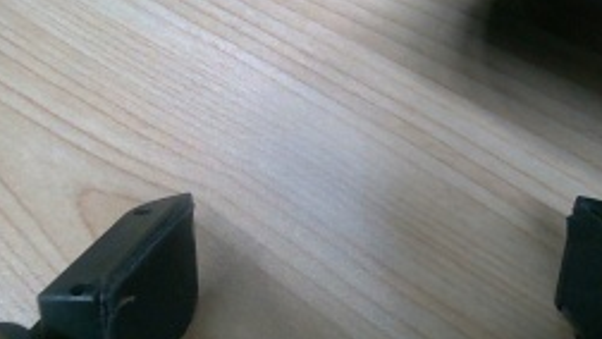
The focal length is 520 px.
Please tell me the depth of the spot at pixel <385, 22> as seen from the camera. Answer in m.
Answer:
Roughly 0.143m.
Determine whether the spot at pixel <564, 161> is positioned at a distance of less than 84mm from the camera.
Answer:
No.
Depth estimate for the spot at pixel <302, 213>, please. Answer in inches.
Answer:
Roughly 4.4in.
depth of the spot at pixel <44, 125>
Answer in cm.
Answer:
Roughly 12.9cm.
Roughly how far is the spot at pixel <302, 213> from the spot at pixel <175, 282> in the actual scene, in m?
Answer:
Roughly 0.038m.
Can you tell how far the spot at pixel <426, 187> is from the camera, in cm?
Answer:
Roughly 11.5cm.
